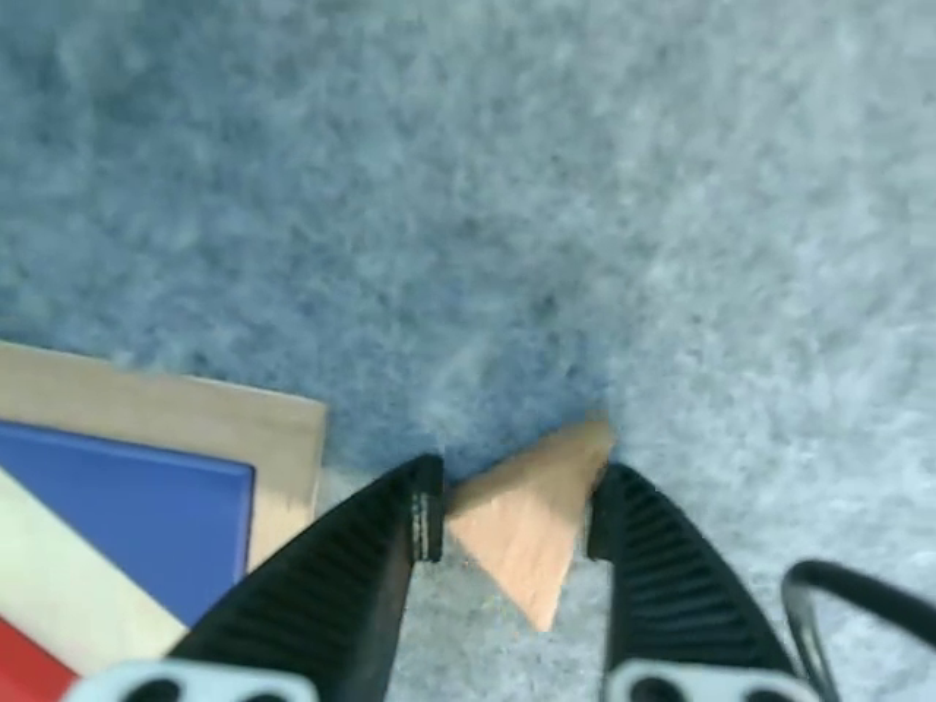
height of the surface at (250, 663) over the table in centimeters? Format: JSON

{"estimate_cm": 4.6}

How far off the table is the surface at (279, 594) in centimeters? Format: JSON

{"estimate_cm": 3.5}

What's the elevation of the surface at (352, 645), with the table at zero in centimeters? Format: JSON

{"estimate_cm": 4.1}

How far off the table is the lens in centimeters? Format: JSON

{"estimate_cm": 9.9}

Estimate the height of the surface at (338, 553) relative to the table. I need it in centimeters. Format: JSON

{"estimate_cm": 2.6}

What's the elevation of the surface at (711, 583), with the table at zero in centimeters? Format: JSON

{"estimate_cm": 3.1}

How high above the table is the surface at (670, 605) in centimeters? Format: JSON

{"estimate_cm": 3.4}

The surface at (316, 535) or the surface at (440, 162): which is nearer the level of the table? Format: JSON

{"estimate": "surface at (440, 162)"}

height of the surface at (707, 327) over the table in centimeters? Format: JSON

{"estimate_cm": 0.0}

